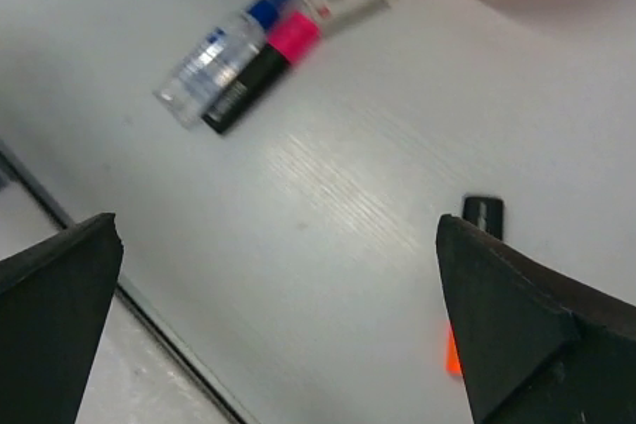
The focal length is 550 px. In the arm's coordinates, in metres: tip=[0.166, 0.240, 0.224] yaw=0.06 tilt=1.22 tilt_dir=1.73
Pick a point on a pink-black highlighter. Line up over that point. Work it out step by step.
Pink-black highlighter: at (265, 68)
Going straight down, the gripper lands at: (381, 299)
Gap right in the picture ≈ -0.072 m
Gap up in the picture ≈ 0.160 m
Picture right, in the arm's axes = (cos(yaw), sin(yaw)) = (cos(0.06), sin(0.06)) = (0.998, 0.060)
Picture up, in the arm's axes = (-sin(yaw), cos(yaw)) = (-0.060, 0.998)
Move = gap right * picture right + gap up * picture up = -0.072 * (0.998, 0.060) + 0.160 * (-0.060, 0.998) = (-0.081, 0.155) m
New position = tip + move = (0.166, 0.240) + (-0.081, 0.155) = (0.085, 0.395) m
Length of the move = sqrt((-0.081)^2 + 0.155^2) = 0.175 m
Already lined up (within 0.02 m)? 0.175 >= 0.02, so no
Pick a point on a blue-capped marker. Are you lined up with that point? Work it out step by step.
Blue-capped marker: at (218, 61)
Going straight down, the gripper lands at: (381, 299)
Gap right in the picture ≈ -0.104 m
Gap up in the picture ≈ 0.166 m
Picture right, in the arm's axes = (cos(yaw), sin(yaw)) = (cos(0.06), sin(0.06)) = (0.998, 0.060)
Picture up, in the arm's axes = (-sin(yaw), cos(yaw)) = (-0.060, 0.998)
Move = gap right * picture right + gap up * picture up = -0.104 * (0.998, 0.060) + 0.166 * (-0.060, 0.998) = (-0.114, 0.159) m
New position = tip + move = (0.166, 0.240) + (-0.114, 0.159) = (0.052, 0.399) m
Length of the move = sqrt((-0.114)^2 + 0.159^2) = 0.196 m
Lined up (within 0.02 m)? 0.196 >= 0.02, so no
